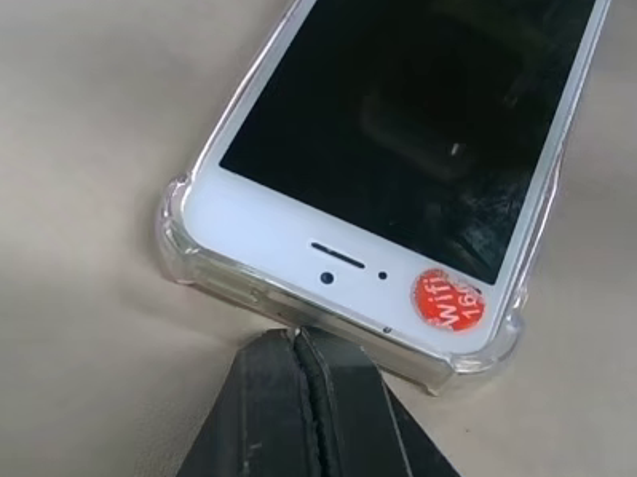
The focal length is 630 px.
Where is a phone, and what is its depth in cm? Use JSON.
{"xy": [366, 193], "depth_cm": 11.0}
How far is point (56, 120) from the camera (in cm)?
11.5
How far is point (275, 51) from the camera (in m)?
0.118
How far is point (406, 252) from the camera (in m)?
0.106
